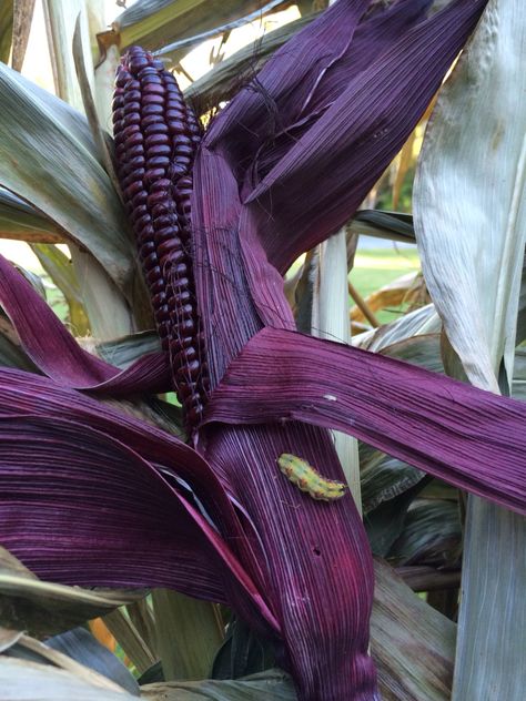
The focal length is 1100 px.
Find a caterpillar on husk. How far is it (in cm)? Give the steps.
Location: (310, 478)
Opposite edges: (277, 458), (341, 497)
Span in the image = √((341 − 277)² + (497 − 458)²) = 75 px
Actual span ≈ 3.1 cm
Distance = focal length × actual span ÷ span in the image = 1100 × 3.1 ÷ 75 = 45.5 cm
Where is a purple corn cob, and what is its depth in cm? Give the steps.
Location: (163, 210)
Opposite edges: (137, 47), (193, 426)
Span in the image = √((193 − 137)² + (426 − 47)²) = 383 px
Actual span ≈ 18.8 cm
Distance = focal length × actual span ÷ span in the image = 1100 × 18.8 ÷ 383 = 54.0 cm
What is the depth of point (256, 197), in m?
0.519
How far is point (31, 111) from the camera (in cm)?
55.0
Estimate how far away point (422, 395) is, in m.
0.449
